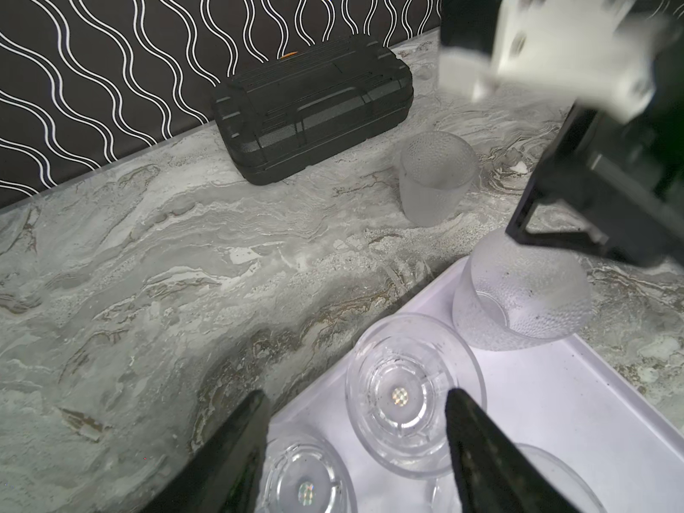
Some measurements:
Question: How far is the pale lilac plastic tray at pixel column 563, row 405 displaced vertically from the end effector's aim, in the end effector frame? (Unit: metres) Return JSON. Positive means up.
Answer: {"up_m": -0.135}

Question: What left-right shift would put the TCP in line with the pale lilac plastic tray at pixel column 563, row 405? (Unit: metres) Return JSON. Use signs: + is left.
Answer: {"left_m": -0.171}

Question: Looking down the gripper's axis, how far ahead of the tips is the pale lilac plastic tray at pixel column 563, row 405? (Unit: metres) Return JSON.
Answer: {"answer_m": 0.094}

